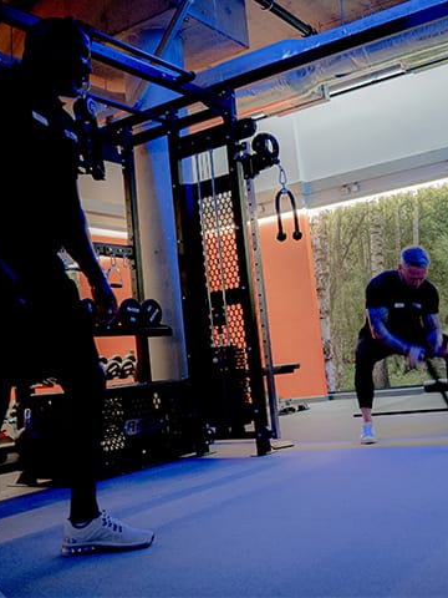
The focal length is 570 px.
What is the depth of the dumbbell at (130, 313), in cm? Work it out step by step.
Edge pixels: (129, 297), (128, 329)
True size ≈ 20.0 cm
Size in pixels = √((129 − 128)² + (329 − 297)²) = 32 px
Distance = focal length × true size / size in pixels = 570 × 20.0 / 32 = 356.2 cm
